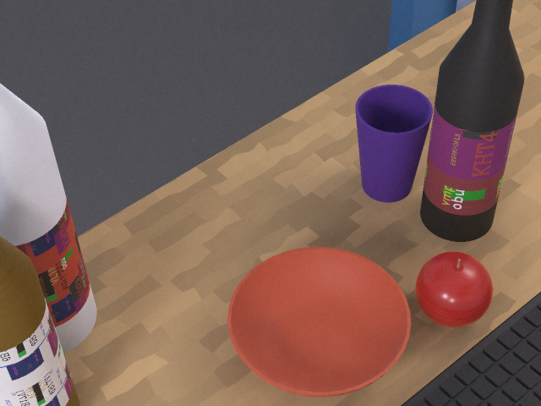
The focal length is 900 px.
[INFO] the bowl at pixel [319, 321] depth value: 85 cm
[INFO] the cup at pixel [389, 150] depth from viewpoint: 90 cm
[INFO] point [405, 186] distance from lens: 95 cm
